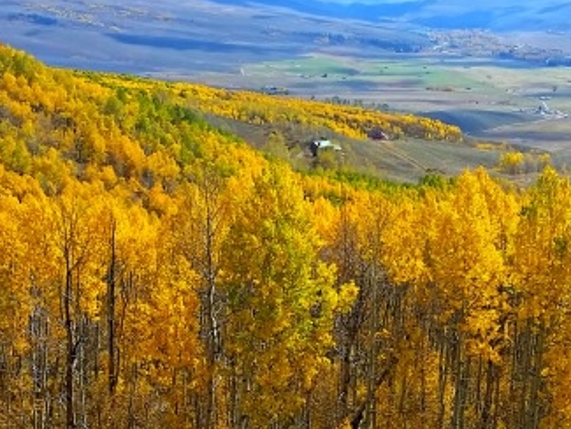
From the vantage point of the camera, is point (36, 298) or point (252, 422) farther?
point (36, 298)

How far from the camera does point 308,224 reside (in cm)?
2377

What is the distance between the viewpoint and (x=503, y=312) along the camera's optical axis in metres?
33.7

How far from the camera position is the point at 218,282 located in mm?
24779

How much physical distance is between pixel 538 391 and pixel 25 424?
22.2 meters

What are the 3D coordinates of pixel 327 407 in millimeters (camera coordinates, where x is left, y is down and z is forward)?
(-2016, 9186, 37873)

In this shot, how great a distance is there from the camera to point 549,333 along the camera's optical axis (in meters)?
28.4

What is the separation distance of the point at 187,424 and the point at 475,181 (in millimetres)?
16272

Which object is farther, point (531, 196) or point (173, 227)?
point (173, 227)

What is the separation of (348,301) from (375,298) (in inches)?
411

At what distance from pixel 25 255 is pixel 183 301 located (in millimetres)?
9488

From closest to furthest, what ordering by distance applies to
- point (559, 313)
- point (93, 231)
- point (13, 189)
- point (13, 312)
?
1. point (559, 313)
2. point (93, 231)
3. point (13, 312)
4. point (13, 189)

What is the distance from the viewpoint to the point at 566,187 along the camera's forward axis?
2939cm

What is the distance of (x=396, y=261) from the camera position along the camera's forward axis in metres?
34.5

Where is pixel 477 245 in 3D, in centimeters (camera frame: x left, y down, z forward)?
(-696, 111, 2881)

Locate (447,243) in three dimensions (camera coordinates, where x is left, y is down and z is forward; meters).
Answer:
(-6.00, 1.08, 29.51)

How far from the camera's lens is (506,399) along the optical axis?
3778 cm

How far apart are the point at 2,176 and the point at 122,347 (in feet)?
160

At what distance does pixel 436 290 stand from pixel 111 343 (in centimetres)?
1310

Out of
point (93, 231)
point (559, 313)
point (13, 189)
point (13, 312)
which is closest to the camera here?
point (559, 313)

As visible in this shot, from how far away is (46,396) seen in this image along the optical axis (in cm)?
3475

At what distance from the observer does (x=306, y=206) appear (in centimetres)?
2498

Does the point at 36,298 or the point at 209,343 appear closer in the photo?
the point at 209,343
